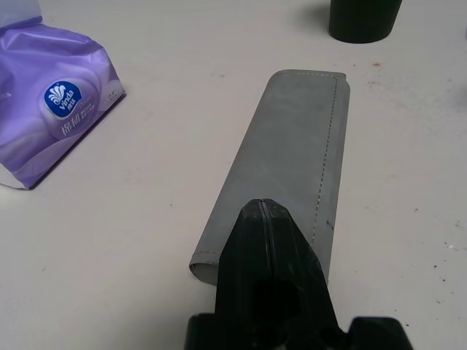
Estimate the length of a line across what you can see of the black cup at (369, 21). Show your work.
Real size ≈ 5.8 cm
Opposite edges: (330, 21), (394, 21)
Apparent size = 394 - 330 = 64 px
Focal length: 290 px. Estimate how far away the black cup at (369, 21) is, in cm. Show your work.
Depth = focal length · real size / apparent size = 290 · 5.8 / 64 = 26.3 cm
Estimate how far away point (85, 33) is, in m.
0.380
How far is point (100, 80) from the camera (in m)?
0.221
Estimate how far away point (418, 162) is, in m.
0.172
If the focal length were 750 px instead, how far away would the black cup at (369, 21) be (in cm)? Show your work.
Depth = focal length · real size / apparent size = 750 · 5.8 / 64 = 68.0 cm
